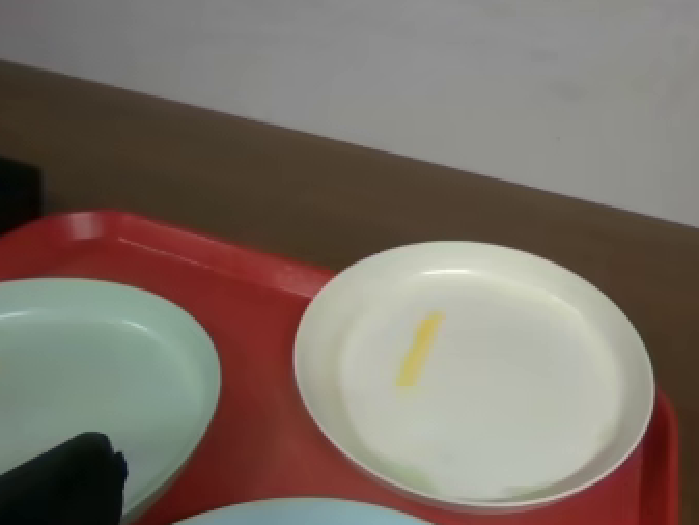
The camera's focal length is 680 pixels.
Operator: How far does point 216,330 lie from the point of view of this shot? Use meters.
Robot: approximately 0.407 meters
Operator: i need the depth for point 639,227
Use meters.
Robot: approximately 0.565 meters
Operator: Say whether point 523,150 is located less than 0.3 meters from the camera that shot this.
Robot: no
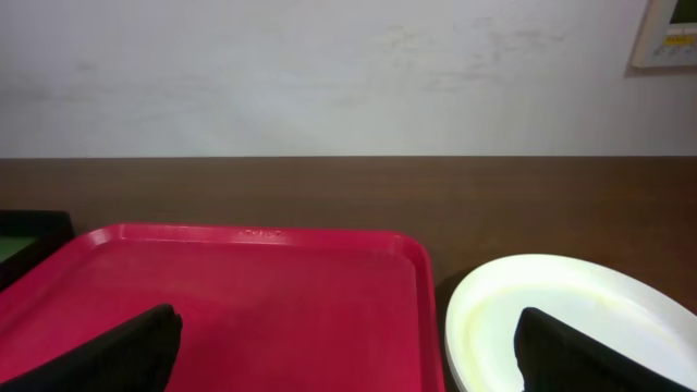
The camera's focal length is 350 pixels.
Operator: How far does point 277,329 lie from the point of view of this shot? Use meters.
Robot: approximately 0.305 meters
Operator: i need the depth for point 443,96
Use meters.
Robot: approximately 0.560 meters
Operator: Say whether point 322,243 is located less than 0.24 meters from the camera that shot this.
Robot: no
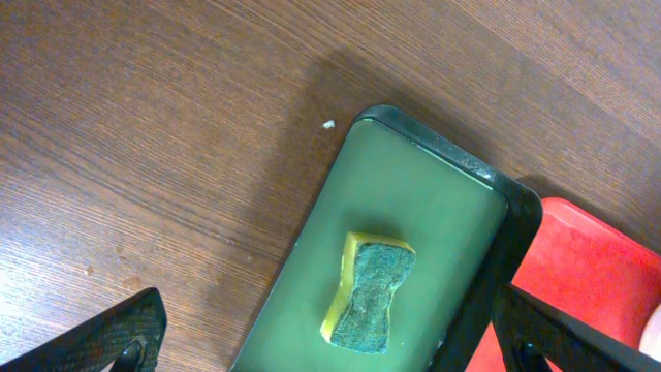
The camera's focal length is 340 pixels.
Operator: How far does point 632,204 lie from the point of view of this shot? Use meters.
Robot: approximately 0.357 meters
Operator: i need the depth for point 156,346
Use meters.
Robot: approximately 0.093 meters
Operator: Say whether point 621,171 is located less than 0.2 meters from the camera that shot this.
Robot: no
